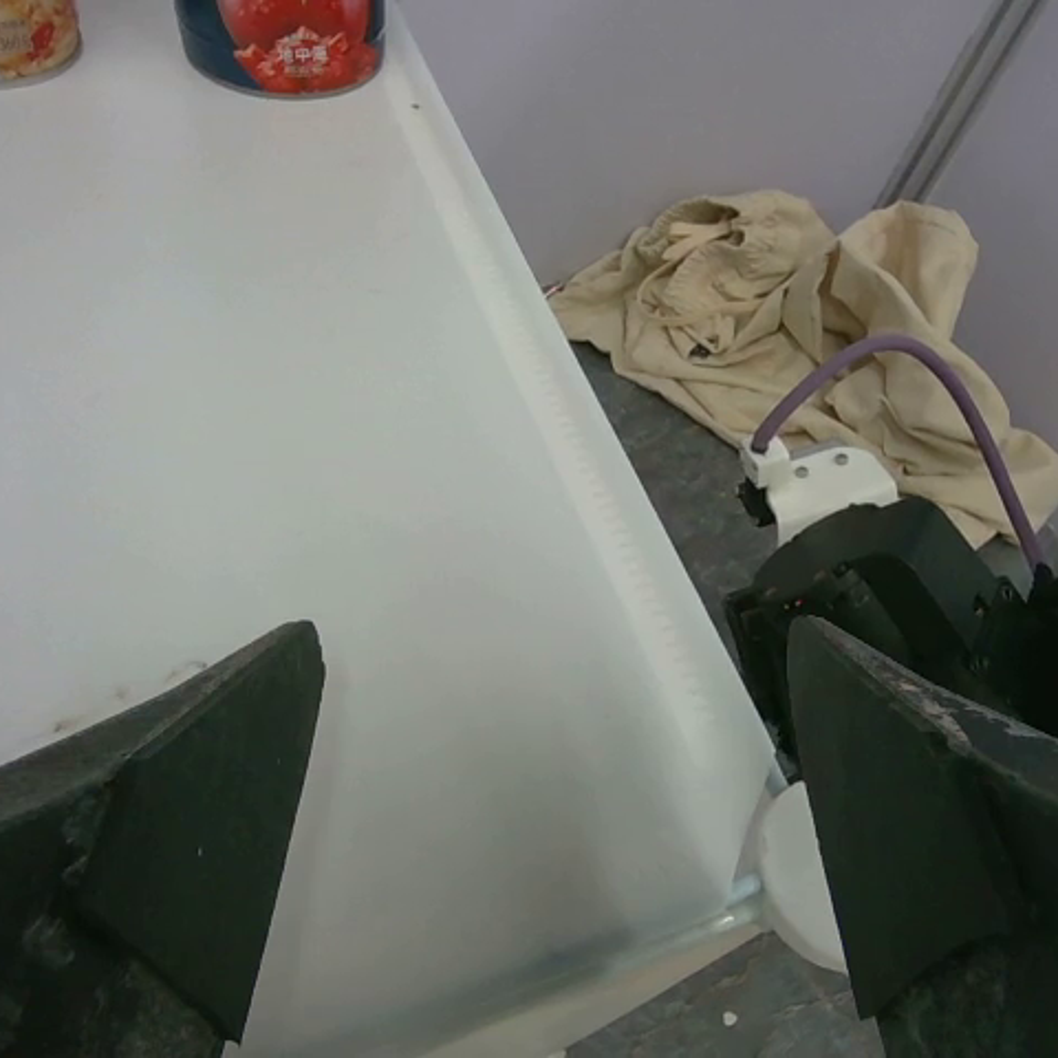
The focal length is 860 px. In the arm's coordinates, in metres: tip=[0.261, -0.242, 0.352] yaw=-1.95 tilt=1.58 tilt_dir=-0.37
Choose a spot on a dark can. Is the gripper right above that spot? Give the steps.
Dark can: pixel (258, 45)
Spot straight below the gripper: (511, 726)
Error right in the picture ≈ -0.098 m
Error up in the picture ≈ 0.226 m
Picture right, in the arm's axes = (cos(yaw), sin(yaw)) = (cos(-1.95), sin(-1.95)) = (-0.370, -0.929)
Picture up, in the arm's axes = (-sin(yaw), cos(yaw)) = (0.929, -0.370)
Move = error right · picture right + error up · picture up = -0.098 · (-0.370, -0.929) + 0.226 · (0.929, -0.370) = (0.246, 0.007) m
New position = tip + move = (0.261, -0.242) + (0.246, 0.007) = (0.507, -0.235) m
Length of the move = √(0.246² + 0.007²) = 0.246 m
Lined up (within 0.02 m)? 0.246 ≥ 0.02, so no
